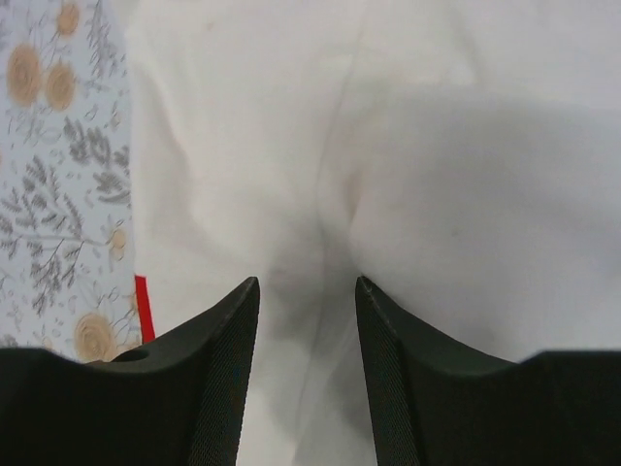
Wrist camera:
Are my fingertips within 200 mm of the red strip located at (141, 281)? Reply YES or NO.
YES
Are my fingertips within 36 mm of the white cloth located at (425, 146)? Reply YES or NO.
NO
